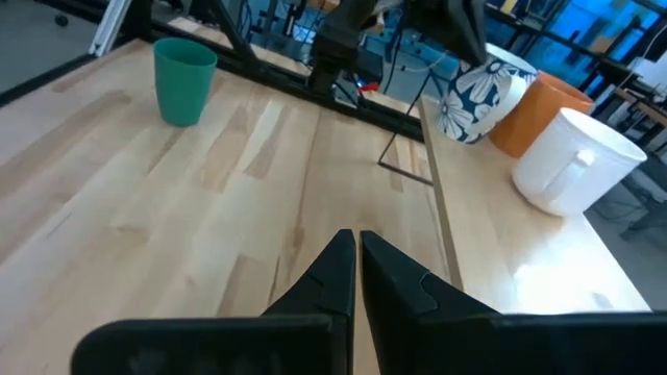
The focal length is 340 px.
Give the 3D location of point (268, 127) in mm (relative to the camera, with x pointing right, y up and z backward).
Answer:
(-105, 96, -566)

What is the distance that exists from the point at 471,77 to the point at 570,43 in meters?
4.845

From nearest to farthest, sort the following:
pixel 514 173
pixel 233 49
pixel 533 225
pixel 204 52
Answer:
pixel 533 225
pixel 514 173
pixel 204 52
pixel 233 49

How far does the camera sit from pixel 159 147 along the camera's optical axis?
1.447 feet

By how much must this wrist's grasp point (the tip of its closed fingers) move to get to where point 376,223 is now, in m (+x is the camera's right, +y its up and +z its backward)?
(0.054, -0.036, -0.374)

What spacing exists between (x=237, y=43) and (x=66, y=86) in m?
0.287

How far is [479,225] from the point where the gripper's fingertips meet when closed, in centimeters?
22.7

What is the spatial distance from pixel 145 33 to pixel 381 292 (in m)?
0.728

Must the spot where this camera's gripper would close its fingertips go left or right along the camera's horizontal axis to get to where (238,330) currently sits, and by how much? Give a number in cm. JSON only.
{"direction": "left", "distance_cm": 2.0}

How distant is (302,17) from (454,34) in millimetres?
1491

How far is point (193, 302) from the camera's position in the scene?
1.012 feet

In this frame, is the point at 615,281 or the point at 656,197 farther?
the point at 656,197

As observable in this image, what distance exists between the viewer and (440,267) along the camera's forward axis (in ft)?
1.509

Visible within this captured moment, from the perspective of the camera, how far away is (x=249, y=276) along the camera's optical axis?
1.144 feet

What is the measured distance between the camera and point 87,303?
27.6cm

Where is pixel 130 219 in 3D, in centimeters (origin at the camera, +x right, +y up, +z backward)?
(-20.8, -3.5, -34.8)

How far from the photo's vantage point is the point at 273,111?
0.610 meters

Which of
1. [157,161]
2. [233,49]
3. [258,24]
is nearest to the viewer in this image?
[157,161]

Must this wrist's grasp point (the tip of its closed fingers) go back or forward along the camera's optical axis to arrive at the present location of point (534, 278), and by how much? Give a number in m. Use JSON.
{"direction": "forward", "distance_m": 0.160}

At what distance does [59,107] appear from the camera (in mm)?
428

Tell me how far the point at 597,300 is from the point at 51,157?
550mm

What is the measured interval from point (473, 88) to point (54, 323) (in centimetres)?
45.0

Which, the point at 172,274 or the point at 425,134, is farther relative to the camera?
the point at 425,134

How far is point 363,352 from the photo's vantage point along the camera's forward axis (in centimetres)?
33.0

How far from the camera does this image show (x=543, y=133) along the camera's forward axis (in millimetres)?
352

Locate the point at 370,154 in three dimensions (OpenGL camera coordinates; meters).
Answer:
(0.071, 0.056, -0.621)

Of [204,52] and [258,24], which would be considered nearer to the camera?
[204,52]
